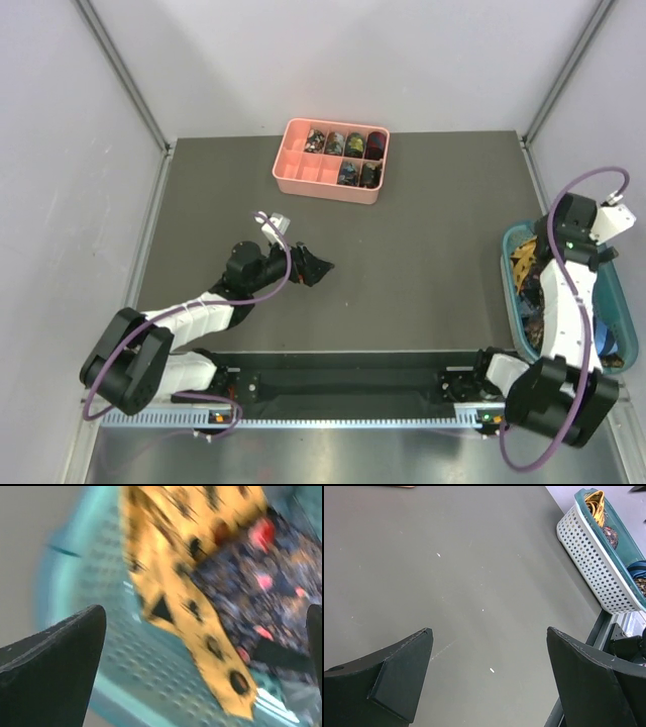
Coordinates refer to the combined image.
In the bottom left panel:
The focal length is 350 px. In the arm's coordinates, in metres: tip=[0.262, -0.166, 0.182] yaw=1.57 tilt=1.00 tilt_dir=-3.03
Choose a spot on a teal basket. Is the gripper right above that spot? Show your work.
Teal basket: pixel (106, 702)
Where the gripper would land: (227, 608)
Offset right in the image ~ -0.076 m
Offset up in the image ~ -0.060 m
Image right, in the arm's axes = (cos(yaw), sin(yaw)) = (cos(1.57), sin(1.57)) = (0.001, 1.000)
Image up, in the arm's axes = (-sin(yaw), cos(yaw)) = (-1.000, 0.001)
Move = offset right * image right + offset up * image up = -0.076 * (0.001, 1.000) + (-0.060) * (-1.000, 0.001) = (0.060, -0.076) m
Target = tip + move = (0.262, -0.166) + (0.060, -0.076) = (0.322, -0.242) m
Distance to move = sqrt(0.060**2 + (-0.076)**2) = 0.097 m
Lined up (within 0.02 m)? 0.097 >= 0.02, so no
